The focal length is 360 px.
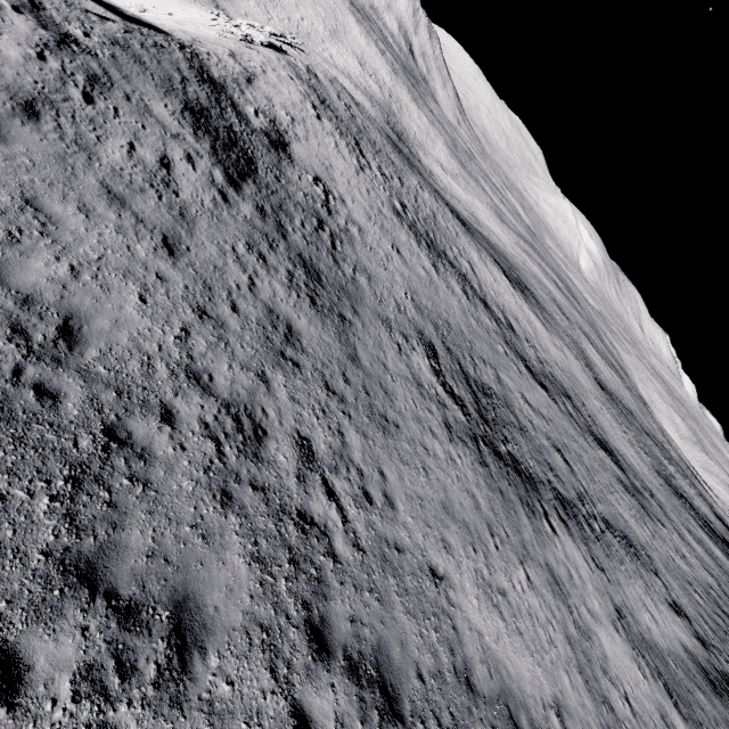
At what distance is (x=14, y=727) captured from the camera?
406cm

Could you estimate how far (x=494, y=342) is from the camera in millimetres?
26578

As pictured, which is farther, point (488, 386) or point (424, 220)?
point (424, 220)

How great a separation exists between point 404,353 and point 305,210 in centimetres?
825

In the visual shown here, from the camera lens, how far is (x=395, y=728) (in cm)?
670

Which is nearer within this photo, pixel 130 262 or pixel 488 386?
pixel 130 262

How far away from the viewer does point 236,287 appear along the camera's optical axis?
11.1m

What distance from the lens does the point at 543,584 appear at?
493 inches

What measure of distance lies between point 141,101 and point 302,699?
17.8 metres

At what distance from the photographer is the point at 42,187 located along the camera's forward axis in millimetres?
8477

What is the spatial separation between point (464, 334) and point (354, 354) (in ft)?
38.1

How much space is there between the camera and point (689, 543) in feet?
97.7

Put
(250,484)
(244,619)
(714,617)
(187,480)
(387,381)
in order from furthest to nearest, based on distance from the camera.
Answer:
(714,617) → (387,381) → (250,484) → (187,480) → (244,619)

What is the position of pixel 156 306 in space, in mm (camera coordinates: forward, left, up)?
(8727, 4977, 1377)

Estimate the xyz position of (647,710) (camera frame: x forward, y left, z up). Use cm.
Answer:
(1227, -953, -1164)

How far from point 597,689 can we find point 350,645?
9782 millimetres

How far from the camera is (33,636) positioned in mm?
4527

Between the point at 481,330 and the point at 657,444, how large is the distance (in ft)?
160

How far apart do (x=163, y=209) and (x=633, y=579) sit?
25494 millimetres

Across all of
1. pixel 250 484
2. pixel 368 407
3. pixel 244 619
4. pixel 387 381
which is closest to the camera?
pixel 244 619

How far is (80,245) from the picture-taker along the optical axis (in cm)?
830

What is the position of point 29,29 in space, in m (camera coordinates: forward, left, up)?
(11.09, 10.21, 10.21)

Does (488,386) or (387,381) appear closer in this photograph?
(387,381)
